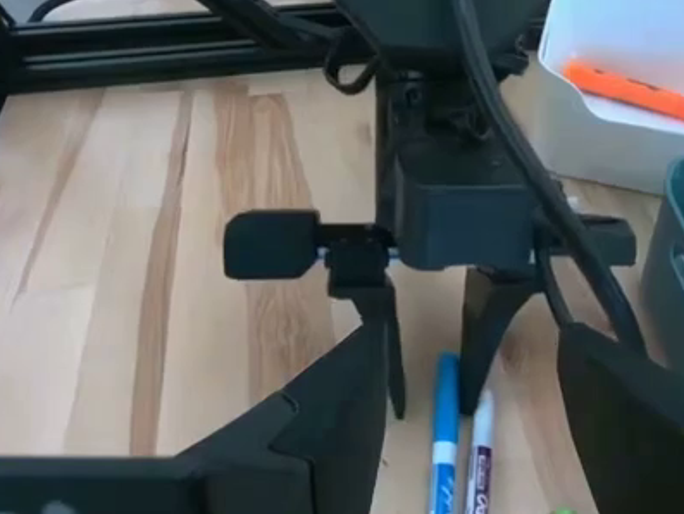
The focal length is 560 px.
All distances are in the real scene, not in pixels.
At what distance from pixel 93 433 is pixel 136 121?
0.798ft

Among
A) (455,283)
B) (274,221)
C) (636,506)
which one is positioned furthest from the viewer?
(455,283)

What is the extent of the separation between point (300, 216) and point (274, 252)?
18 millimetres

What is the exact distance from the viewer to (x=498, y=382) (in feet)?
0.934

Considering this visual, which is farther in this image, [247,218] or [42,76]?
[42,76]

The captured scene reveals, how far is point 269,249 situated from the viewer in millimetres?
237

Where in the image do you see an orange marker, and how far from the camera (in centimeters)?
[645,92], 40.2 centimeters

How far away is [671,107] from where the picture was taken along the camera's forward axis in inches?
15.63

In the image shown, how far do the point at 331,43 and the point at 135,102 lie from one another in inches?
6.32

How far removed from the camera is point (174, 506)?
39mm

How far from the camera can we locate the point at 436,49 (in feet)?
0.565

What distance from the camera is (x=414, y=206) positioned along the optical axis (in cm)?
18.6

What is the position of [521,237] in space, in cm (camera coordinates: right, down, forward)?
(6.3, -0.7, 18.9)

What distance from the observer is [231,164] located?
40.4 centimetres

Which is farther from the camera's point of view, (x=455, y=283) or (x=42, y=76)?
(x=42, y=76)

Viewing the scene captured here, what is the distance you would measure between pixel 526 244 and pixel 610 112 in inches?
11.16

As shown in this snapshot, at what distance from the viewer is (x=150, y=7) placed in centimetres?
51.9

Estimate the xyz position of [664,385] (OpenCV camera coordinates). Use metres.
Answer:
(0.045, 0.018, 0.072)
